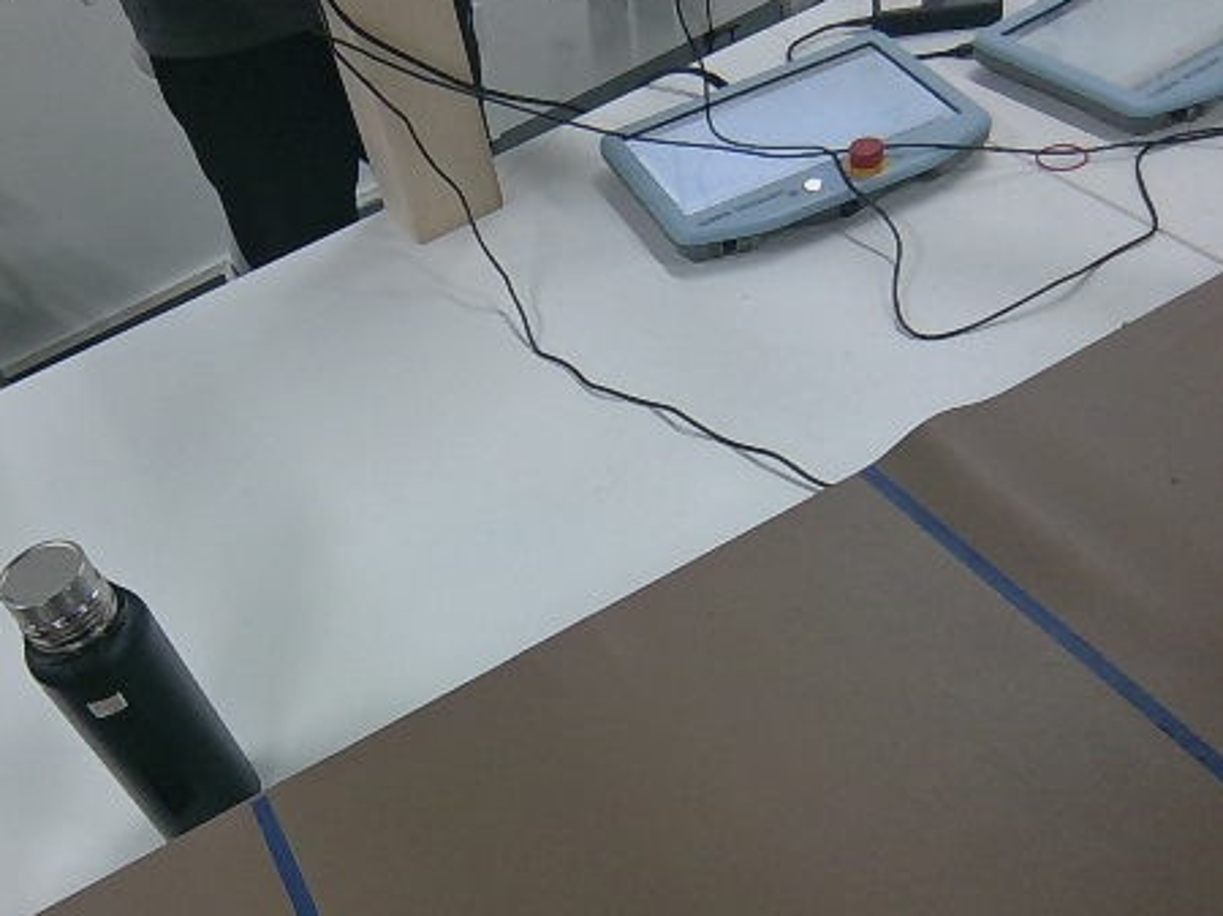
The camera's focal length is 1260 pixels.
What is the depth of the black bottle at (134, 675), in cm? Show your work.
Physical size ≈ 6.5 cm
Endpoints: (69, 719), (173, 650)
Size in pixels = √((173 − 69)² + (719 − 650)²) = 125 px
Depth = focal length × physical size ÷ size in pixels = 1260 × 6.5 ÷ 125 = 65.5 cm
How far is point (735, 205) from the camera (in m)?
1.086
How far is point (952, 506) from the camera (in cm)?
71.4
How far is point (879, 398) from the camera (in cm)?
94.0
